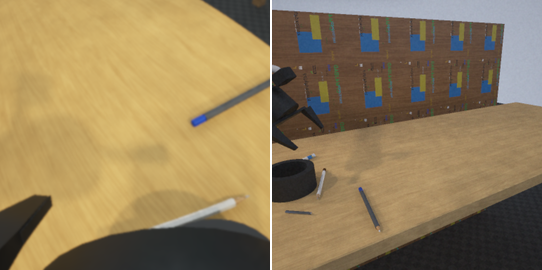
Input: Camera-to-pen at [239, 98] range?
Output: 0.252 metres
Input: Can you estimate how far the pencil at [204, 213] is from the pen at [239, 98]?
Output: 0.122 metres
Input: If you stretched a string from the surface at [139, 204] straight to the surface at [74, 206], how long would it be?
Output: 0.060 metres
Input: Give the depth of the surface at [204, 34] relative to the camera.
Output: 0.315 metres
Input: Farther one, the surface at [131, 199] or the surface at [55, 79]?
Output: the surface at [55, 79]
Input: How far into the scene is the pencil at [204, 213], counting from the camera?
Output: 0.205 metres
Input: What's the distance from my viewpoint to the surface at [2, 89]?
Output: 0.321 metres
